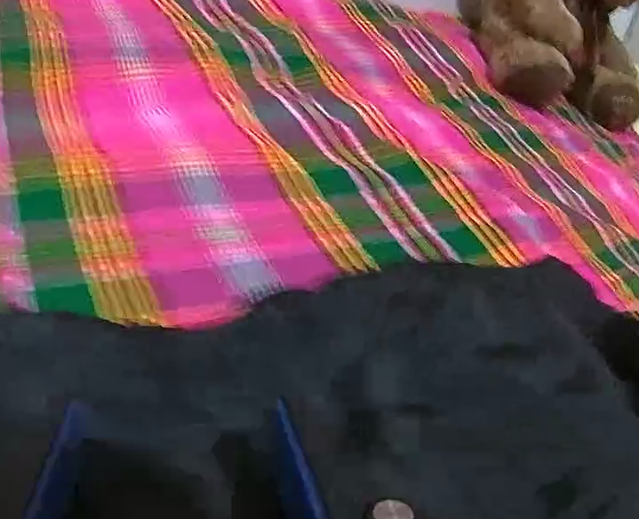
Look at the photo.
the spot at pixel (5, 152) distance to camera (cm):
30.6
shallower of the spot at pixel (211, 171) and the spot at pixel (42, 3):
spot at pixel (211, 171)
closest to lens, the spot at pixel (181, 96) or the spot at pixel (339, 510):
spot at pixel (339, 510)
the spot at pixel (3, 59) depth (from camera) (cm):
37.1
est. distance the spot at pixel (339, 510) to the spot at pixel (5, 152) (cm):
32.4
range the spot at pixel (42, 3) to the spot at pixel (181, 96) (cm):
20.7
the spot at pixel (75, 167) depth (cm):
31.8
